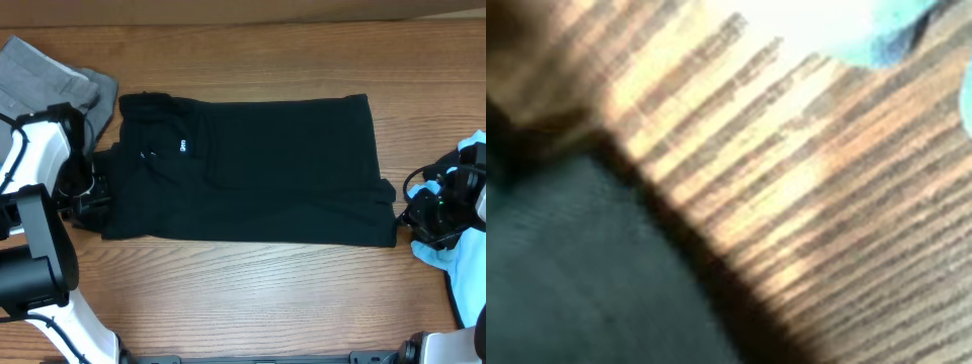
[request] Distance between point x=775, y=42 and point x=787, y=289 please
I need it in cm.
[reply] Just about 3.6 cm.
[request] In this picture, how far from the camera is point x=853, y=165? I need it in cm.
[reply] Depth: 10.0 cm.
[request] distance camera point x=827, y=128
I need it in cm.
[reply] The camera is 9.9 cm from point x=827, y=128.
